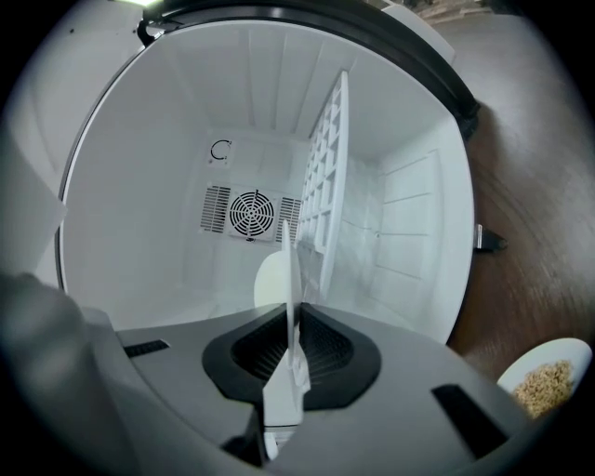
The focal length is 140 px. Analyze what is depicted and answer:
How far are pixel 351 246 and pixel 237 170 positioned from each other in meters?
0.281

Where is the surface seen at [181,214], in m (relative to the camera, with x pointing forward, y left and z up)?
(0.225, 0.224, 0.043)

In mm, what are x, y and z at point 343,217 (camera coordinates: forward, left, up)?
(287, -96, 41)

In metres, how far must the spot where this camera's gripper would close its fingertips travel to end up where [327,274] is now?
0.038

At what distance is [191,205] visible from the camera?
0.767 feet

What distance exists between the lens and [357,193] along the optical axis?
29.1cm

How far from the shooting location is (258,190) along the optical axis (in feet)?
0.839

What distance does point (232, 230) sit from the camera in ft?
0.821

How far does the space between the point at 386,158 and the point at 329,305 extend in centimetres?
33.9

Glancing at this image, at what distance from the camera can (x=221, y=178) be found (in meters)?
0.243

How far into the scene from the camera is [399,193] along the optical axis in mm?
224

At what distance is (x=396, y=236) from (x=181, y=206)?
0.405 meters

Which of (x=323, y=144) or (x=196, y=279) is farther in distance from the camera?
(x=196, y=279)

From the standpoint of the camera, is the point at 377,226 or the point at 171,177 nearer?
the point at 171,177

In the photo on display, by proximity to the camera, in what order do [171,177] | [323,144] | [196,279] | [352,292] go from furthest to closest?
[352,292]
[196,279]
[171,177]
[323,144]

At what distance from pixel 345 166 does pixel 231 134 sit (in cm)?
27.1

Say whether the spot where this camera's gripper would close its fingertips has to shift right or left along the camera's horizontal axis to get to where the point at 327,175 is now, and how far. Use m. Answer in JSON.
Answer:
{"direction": "right", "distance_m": 0.036}

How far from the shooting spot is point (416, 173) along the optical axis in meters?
0.184

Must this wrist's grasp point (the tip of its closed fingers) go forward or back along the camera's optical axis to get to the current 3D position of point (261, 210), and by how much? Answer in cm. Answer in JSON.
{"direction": "forward", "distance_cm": 15.0}

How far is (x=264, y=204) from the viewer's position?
0.845ft

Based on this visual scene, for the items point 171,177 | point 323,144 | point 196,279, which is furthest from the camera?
point 196,279

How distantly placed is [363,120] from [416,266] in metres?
0.248

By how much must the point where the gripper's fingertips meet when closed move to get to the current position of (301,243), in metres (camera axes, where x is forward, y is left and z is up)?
(0.080, -0.012, 0.044)

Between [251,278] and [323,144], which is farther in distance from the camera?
[251,278]

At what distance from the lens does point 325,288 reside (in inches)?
4.32

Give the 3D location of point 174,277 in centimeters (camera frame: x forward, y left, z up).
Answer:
(21.9, 24.4, -8.1)

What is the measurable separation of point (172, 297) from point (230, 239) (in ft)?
0.517
